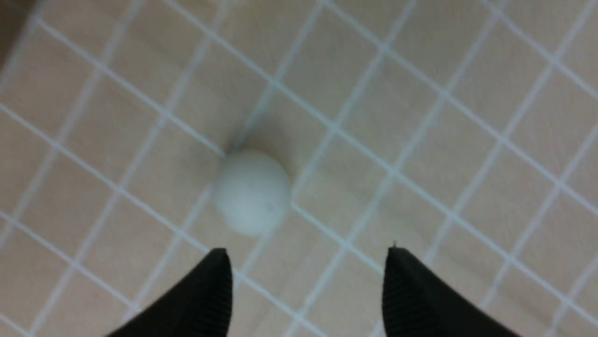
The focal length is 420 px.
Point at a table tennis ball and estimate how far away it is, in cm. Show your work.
Location: (252, 185)
Opposite edges: (235, 230), (270, 157)
Size in pixels = sqrt((270 - 235)^2 + (230 - 157)^2) = 81 px
Real size: about 4.4 cm
Distance from the camera = focal length * real size / size in pixels = 420 * 4.4 / 81 = 22.8 cm
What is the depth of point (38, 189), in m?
0.232
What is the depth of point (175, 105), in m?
0.230
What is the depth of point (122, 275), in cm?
23.7
